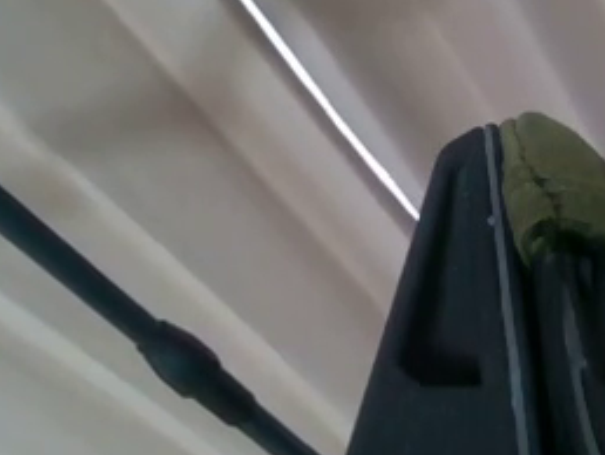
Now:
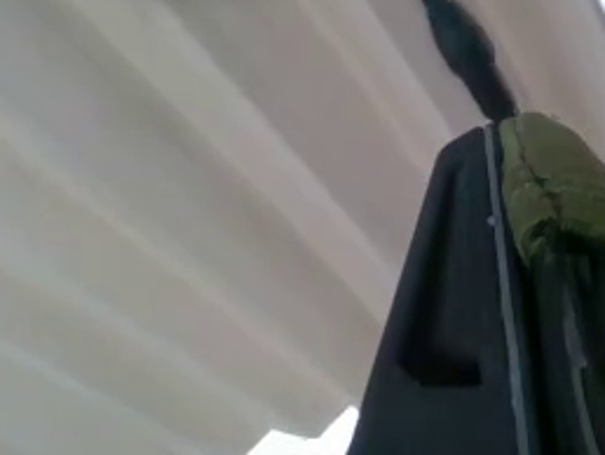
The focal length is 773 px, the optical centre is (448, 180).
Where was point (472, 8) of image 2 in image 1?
[290, 222]
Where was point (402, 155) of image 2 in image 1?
[236, 361]
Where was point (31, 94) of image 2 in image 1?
out of view
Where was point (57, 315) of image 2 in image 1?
out of view
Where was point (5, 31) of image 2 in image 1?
out of view
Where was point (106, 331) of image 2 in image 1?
out of view
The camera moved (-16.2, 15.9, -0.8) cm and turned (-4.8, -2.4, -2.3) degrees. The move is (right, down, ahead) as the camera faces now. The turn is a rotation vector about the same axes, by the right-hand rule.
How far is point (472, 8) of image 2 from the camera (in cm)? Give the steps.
In image 1: (290, 222)
Lens distortion: small
Corrected for the turn = (290, 222) rotated by (4.8, 2.4, 2.3) degrees = (323, 151)
Shift in x = 323 − 472 = -149 px
Pixels from centre = 323 − 448 = -125 px
Depth = (focal length × move right − pixels from centre × move ahead) / shift = (773 × (-16.2) − (-125) × (-0.8)) / (-149) = (-12522.6 − 100) / (-149) = -12622.6 / (-149) = 84.7 cm
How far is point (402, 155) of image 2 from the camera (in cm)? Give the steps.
In image 1: (236, 361)
Lens distortion: small
Corrected for the turn = (236, 361) rotated by (4.8, 2.4, 2.3) degrees = (268, 285)
Shift in x = 268 − 402 = -134 px
Pixels from centre = 268 − 448 = -180 px
Depth = (focal length × move right − pixels from centre × move ahead) / shift = (773 × (-16.2) − (-180) × (-0.8)) / (-134) = (-12522.6 − 144) / (-134) = -12666.6 / (-134) = 94.5 cm
